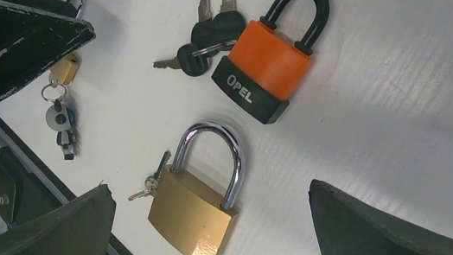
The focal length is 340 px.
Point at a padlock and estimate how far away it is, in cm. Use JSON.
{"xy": [264, 67], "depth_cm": 18.0}
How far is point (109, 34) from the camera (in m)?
0.28
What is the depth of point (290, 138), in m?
0.20
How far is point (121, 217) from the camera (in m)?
0.31
